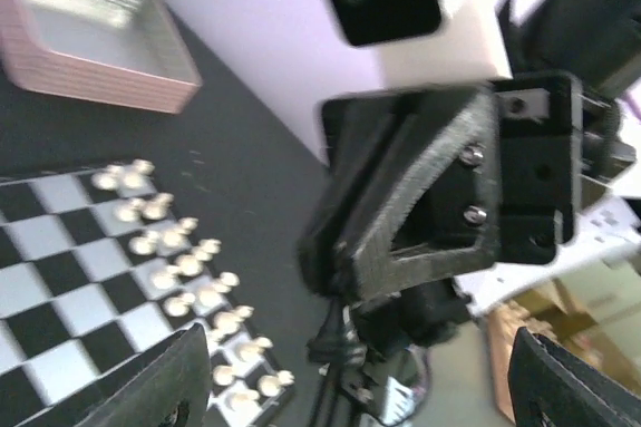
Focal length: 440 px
Would the board at (83,307) remain out ahead of the end effector after it moves 8 centimetres forward? Answer yes or no.
Answer: Yes.
For alignment with the board at (83,307), what lateral step should the arm take?
Answer: Should be 20 centimetres left.
